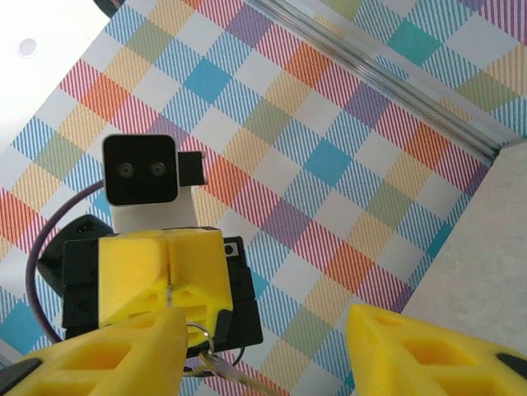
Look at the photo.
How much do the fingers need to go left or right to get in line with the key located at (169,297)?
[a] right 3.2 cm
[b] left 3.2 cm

b

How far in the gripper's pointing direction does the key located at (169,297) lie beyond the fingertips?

1.6 cm

